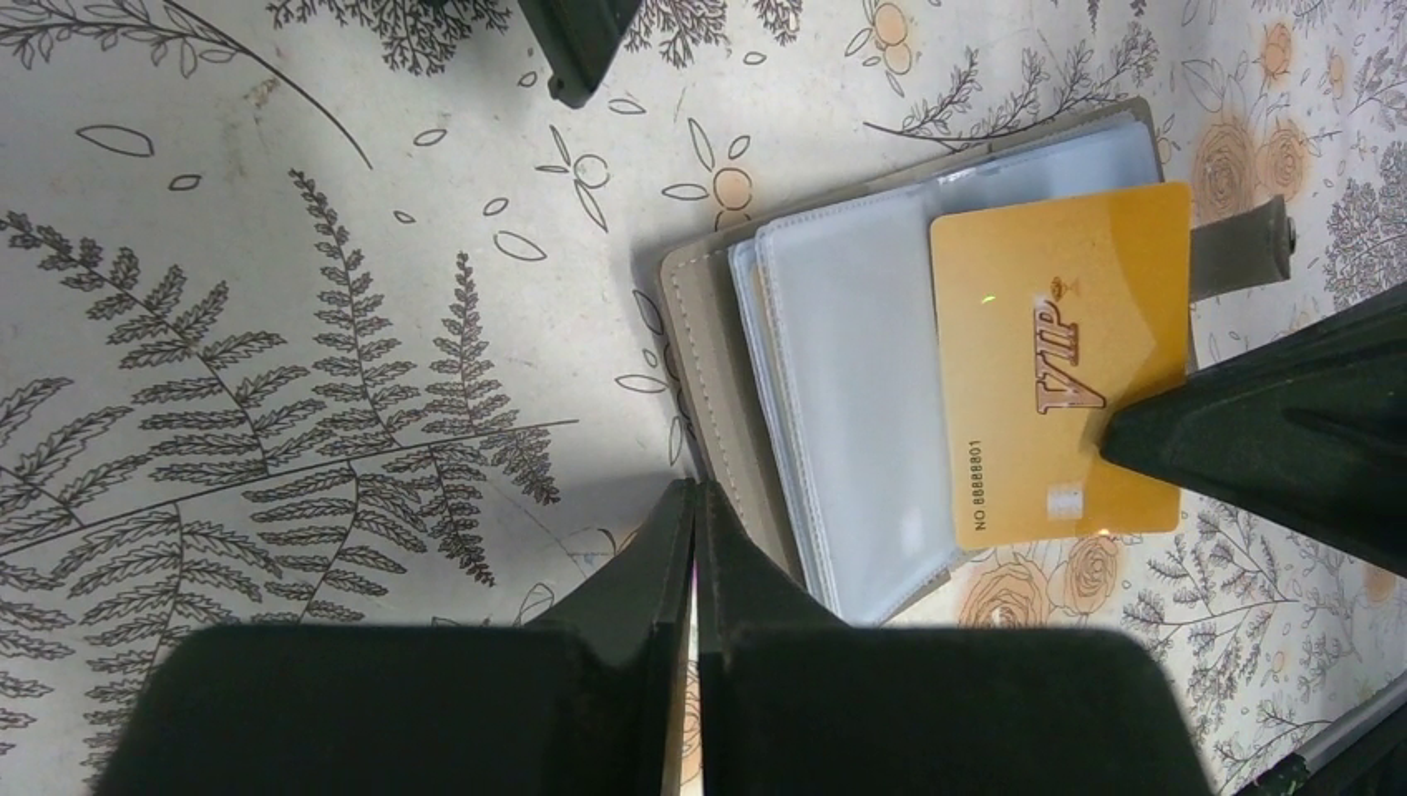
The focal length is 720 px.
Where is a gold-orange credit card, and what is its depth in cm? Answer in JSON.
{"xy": [1062, 269], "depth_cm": 16.1}
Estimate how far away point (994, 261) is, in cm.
16.3
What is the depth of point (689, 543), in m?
0.112
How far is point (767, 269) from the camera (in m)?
0.142
